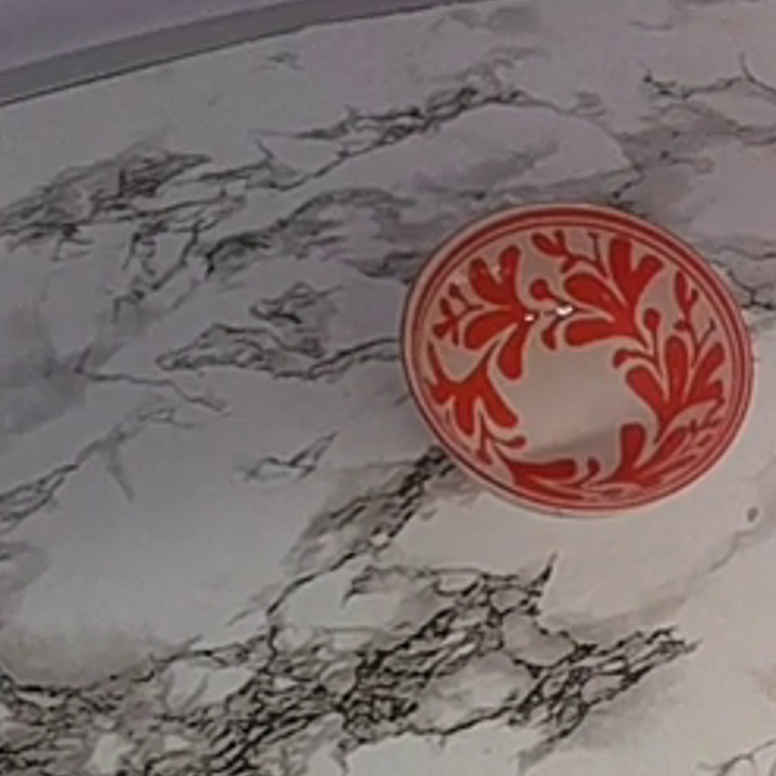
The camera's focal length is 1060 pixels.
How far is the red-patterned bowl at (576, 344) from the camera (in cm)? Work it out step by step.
Actual span: about 11.4 cm
Opposite edges: (406, 358), (752, 358)
Span in the image = 752 - 406 = 346 px
Distance from the camera = focal length * actual span / span in the image = 1060 * 11.4 / 346 = 34.9 cm
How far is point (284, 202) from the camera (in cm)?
42.6
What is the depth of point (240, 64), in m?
0.459
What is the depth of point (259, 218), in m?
0.422
